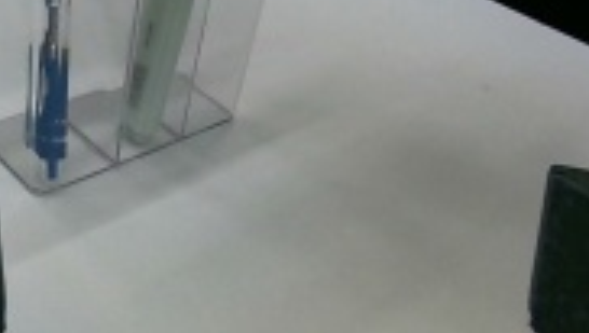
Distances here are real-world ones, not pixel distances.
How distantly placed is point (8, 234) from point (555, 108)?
1.194 ft

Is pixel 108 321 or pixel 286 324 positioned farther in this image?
pixel 286 324

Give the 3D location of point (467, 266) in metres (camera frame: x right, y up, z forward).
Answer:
(0.077, -0.045, 0.330)

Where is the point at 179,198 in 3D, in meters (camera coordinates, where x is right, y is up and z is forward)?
(-0.053, -0.015, 0.317)

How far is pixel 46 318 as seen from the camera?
9.65 inches

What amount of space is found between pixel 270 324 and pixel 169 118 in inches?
4.57

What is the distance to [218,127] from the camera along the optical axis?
37.1 centimetres

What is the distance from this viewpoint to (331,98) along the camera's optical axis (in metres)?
0.426

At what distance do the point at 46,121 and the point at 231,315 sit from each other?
10.7cm

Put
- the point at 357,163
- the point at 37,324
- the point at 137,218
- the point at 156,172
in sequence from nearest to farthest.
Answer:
the point at 37,324, the point at 137,218, the point at 156,172, the point at 357,163

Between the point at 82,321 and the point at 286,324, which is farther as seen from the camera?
the point at 286,324

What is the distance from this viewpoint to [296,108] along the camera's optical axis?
40.7 cm

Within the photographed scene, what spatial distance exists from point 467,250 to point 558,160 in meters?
0.125

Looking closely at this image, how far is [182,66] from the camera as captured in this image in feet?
1.042

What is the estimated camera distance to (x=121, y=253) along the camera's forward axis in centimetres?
28.1

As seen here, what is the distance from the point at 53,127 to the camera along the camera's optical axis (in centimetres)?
28.0

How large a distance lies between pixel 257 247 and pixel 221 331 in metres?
0.051

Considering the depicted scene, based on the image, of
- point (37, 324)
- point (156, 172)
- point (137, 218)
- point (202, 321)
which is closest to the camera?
point (37, 324)

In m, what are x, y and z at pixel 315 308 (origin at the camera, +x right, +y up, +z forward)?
(0.007, -0.057, 0.284)

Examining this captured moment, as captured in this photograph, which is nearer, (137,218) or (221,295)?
(221,295)

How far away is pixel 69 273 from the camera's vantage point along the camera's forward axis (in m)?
0.265

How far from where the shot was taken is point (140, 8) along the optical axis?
0.902ft
